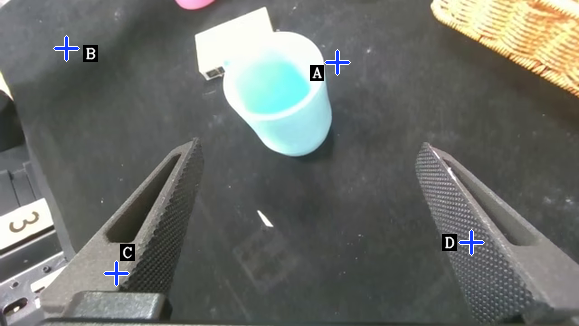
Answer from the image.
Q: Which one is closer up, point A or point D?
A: Of point A and point D, the shallower in depth is point D.
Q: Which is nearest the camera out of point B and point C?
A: Between point B and point C, the lens is nearest to point C.
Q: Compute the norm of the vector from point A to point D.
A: The Euclidean distance from point A to point D measures 270mm.
